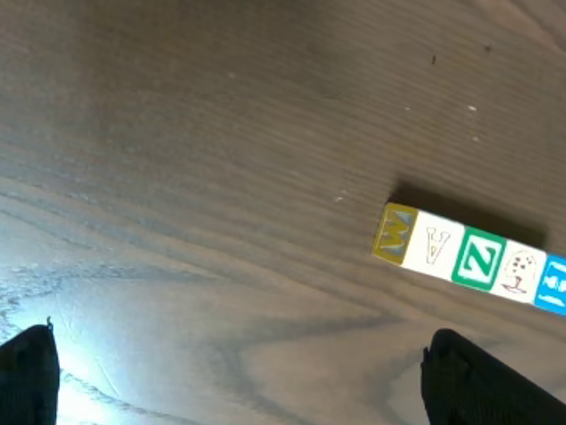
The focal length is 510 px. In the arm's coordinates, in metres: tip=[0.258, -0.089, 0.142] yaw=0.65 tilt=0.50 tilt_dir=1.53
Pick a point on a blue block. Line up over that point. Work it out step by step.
Blue block: pixel (563, 273)
Going straight down, the gripper lands at: (130, 221)
Gap right in the picture ~ 0.232 m
Gap up in the picture ~ -0.034 m
Picture right, in the arm's axes = (cos(yaw), sin(yaw)) = (cos(0.65), sin(0.65)) = (0.796, 0.605)
Picture up, in the arm's axes = (-sin(yaw), cos(yaw)) = (-0.605, 0.796)
Move = gap right * picture right + gap up * picture up = 0.232 * (0.796, 0.605) + (-0.034) * (-0.605, 0.796) = (0.205, 0.113) m
Target = tip + move = (0.258, -0.089) + (0.205, 0.113) = (0.463, 0.024) m
Distance to move = sqrt(0.205**2 + 0.113**2) = 0.234 m
Lined up already (within 0.02 m)? 0.234 >= 0.02, so no
